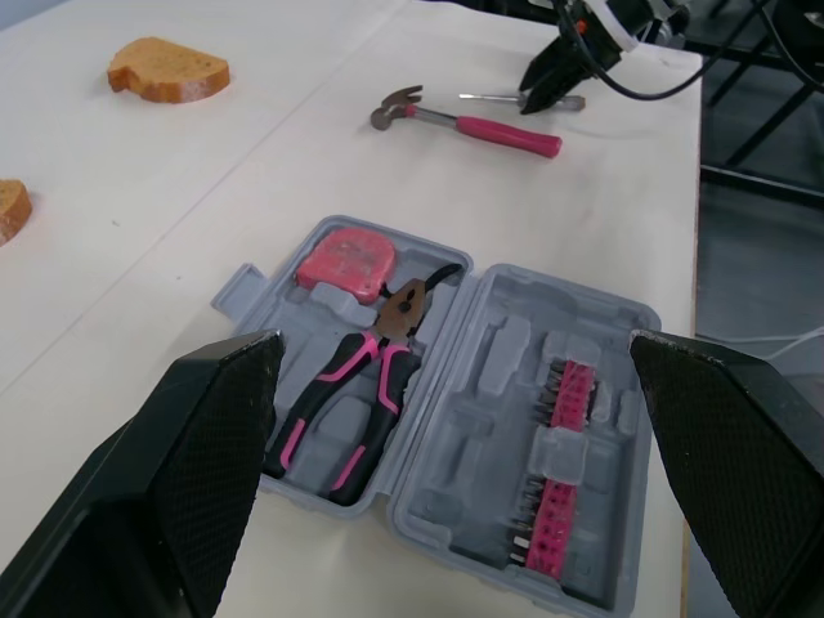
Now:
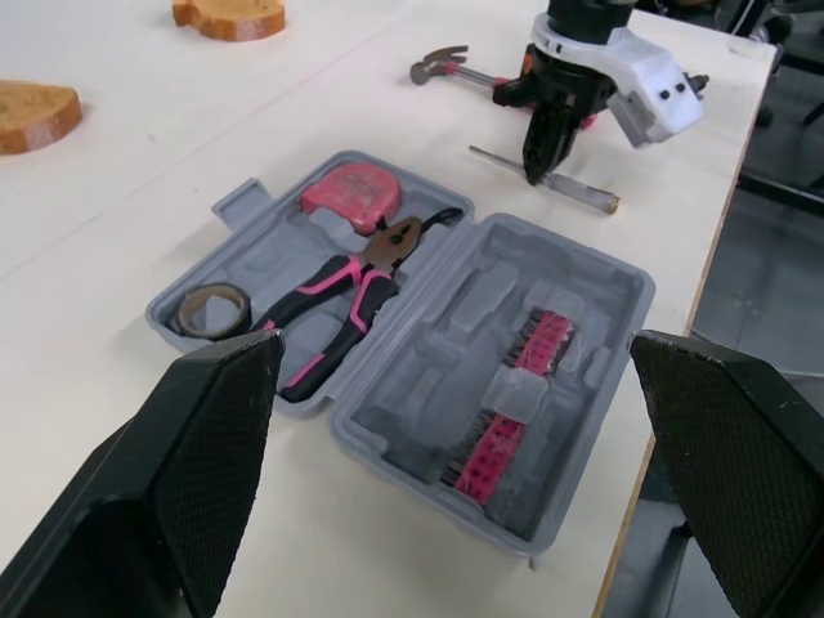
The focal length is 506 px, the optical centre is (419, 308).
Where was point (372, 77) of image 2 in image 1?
[334, 128]
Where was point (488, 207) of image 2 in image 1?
[486, 259]
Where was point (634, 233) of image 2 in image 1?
[622, 263]
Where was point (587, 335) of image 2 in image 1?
[609, 379]
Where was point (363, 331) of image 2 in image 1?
[396, 412]
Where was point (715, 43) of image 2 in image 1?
[648, 56]
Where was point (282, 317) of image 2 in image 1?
[309, 411]
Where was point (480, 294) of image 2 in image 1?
[500, 353]
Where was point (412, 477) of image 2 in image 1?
[484, 564]
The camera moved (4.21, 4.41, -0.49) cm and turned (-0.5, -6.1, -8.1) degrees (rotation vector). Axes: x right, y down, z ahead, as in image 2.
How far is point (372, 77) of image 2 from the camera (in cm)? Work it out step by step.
In image 1: (334, 128)
Lens distortion: small
Without the rotation = (334, 128) rotated by (0.5, 6.1, 8.1) degrees = (414, 118)
Parallax in x = 414 - 372 = 42 px
Pixels from centre = 414 - 419 = -5 px
Depth = (focal length * move right - pixels from centre * move ahead) / parallax = (506 * 4.21 - (-5) * (-0.49)) / 42 = (2130.26 - 2.45) / 42 = 2127.81 / 42 = 50.7 cm
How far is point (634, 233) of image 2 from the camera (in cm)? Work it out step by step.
In image 1: (622, 263)
Lens distortion: small
Without the rotation = (622, 263) rotated by (0.5, 6.1, 8.1) degrees = (693, 291)
Parallax in x = 693 - 634 = 59 px
Pixels from centre = 693 - 419 = 274 px
Depth = (focal length * move right - pixels from centre * move ahead) / parallax = (506 * 4.21 - 274 * (-0.49)) / 59 = (2130.26 - (-134.26)) / 59 = 2264.52 / 59 = 38.4 cm
